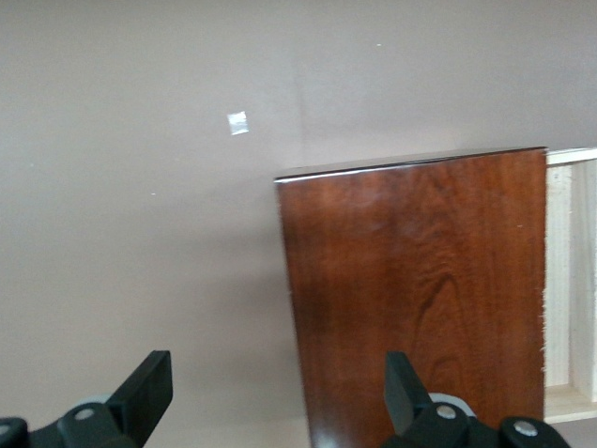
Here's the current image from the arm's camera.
- pixel (416,46) depth estimate: 0.511 m
- viewer distance to pixel (195,392): 0.605 m
- which nearer pixel (25,45) vs the box at (420,289): the box at (420,289)
- pixel (14,216) distance to camera: 0.551 m
